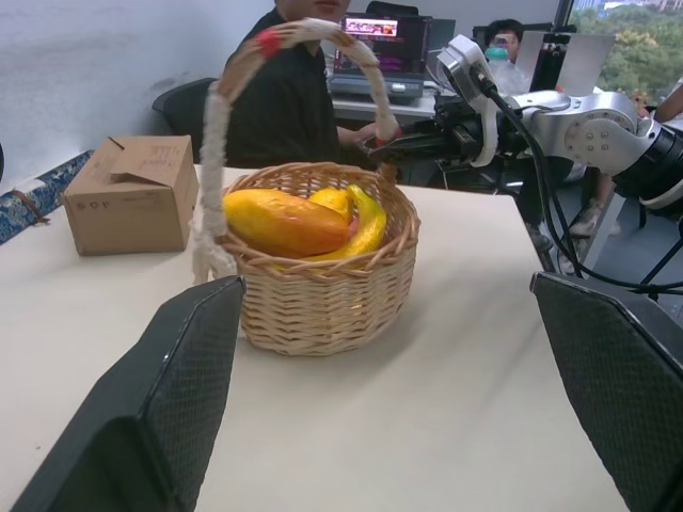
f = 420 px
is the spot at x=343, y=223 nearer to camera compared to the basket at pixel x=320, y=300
No
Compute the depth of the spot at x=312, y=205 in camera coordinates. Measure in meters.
About 0.381 meters
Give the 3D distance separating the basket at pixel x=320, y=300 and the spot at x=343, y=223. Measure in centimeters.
About 8.9 centimeters
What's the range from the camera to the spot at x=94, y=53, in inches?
About 29.6 inches
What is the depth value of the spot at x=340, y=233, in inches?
About 15.0 inches
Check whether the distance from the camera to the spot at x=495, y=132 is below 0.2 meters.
No
